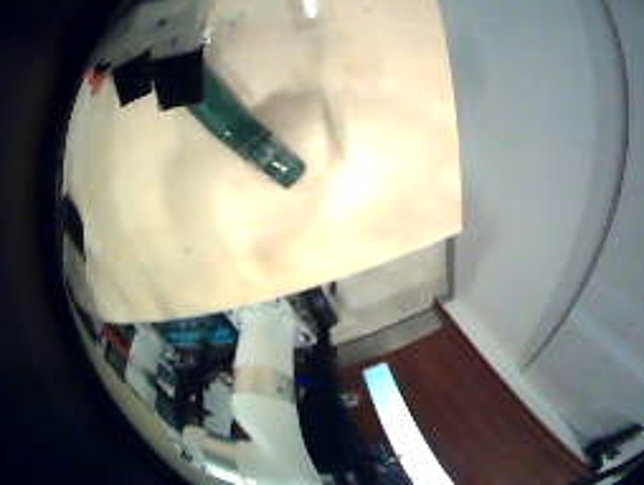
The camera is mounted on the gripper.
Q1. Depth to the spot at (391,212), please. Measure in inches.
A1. Looks like 9.3 in.

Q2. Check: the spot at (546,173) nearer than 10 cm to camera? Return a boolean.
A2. false

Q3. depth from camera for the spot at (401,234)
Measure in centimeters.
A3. About 25.5 cm.

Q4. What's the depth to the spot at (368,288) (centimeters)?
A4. 127.3 cm from the camera.

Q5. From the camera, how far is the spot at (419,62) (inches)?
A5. Somewhere near 5.5 in.

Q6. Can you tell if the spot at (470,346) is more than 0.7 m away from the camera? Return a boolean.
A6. true

